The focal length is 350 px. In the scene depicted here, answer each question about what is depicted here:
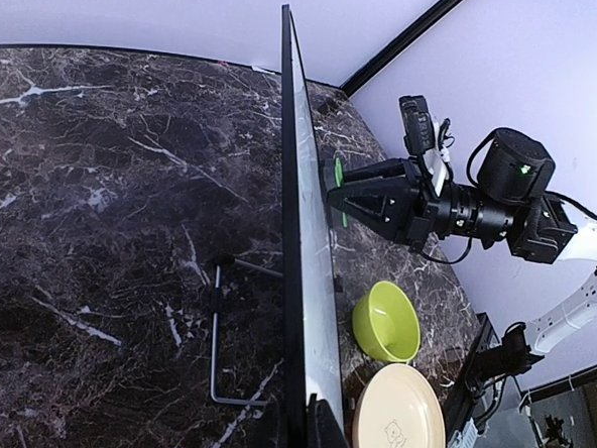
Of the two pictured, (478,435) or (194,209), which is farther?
(478,435)

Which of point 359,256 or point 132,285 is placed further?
point 359,256

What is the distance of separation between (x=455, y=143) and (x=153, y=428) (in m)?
0.852

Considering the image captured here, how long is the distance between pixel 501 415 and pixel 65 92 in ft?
3.275

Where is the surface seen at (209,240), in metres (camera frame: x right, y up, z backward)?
(-0.097, -0.018, -0.367)

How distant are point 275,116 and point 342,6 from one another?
292 millimetres

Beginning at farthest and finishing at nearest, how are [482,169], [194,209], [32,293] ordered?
[194,209], [482,169], [32,293]

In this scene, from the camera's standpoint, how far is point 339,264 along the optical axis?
497 mm

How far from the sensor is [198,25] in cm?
48.9

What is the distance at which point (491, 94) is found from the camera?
2.344ft

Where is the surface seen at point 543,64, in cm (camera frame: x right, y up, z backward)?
(57.6, 37.7, -61.4)

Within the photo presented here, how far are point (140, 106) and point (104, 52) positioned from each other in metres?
0.114

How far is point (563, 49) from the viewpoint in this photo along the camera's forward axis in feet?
1.874

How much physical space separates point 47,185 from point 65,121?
87 millimetres

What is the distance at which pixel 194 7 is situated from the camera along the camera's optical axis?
45.1 cm

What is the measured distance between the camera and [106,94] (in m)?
0.362

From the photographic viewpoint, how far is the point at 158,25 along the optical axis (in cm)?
44.5

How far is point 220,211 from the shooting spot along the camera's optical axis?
0.398m

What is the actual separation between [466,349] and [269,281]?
19.75 inches

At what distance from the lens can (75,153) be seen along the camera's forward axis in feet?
0.988

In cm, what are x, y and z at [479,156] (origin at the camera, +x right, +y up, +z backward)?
(44.3, 16.5, -75.9)

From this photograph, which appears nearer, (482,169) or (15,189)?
(15,189)

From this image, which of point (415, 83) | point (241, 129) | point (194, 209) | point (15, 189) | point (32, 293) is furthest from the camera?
point (415, 83)
